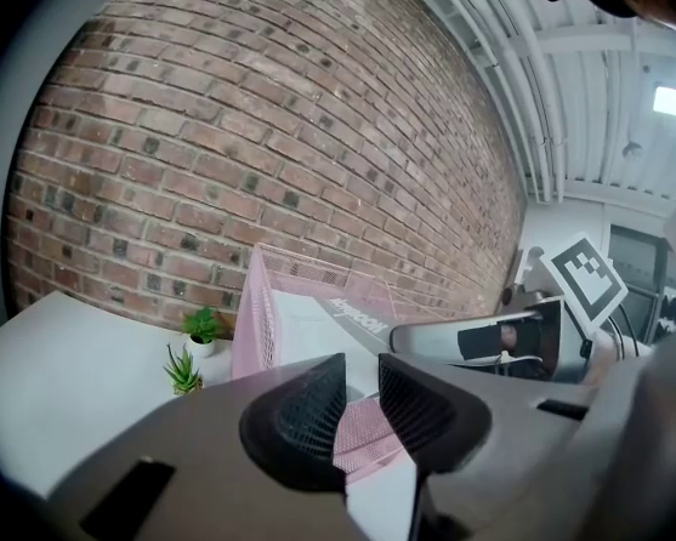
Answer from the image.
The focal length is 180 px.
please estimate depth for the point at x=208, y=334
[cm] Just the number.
33.6

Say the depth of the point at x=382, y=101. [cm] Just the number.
44.6

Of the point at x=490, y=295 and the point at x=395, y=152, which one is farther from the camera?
point at x=490, y=295

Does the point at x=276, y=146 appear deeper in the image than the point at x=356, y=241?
No.

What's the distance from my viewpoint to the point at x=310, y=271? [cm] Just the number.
50.2

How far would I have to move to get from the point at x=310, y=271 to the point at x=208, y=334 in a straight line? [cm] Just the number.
28.8

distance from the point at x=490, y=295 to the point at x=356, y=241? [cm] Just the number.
169.9

